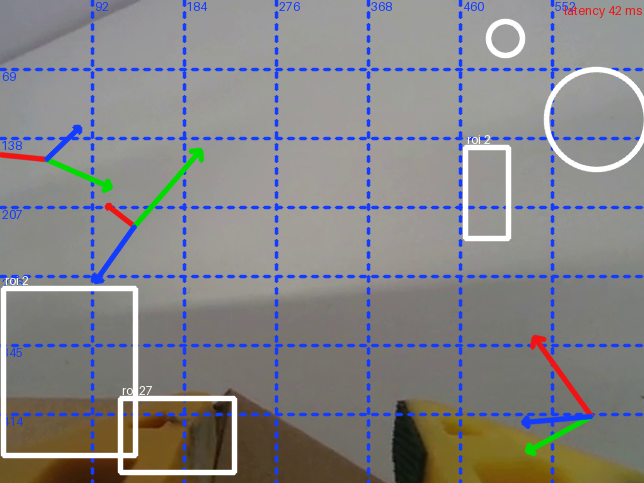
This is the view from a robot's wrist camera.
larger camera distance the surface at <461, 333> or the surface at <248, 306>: the surface at <248, 306>
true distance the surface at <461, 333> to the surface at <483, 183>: 64 mm
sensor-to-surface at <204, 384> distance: 230 mm
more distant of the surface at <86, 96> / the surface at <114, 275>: the surface at <86, 96>
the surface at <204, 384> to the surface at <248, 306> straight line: 37 mm
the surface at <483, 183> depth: 219 mm
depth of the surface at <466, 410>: 177 mm
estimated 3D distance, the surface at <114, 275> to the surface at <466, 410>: 205 mm
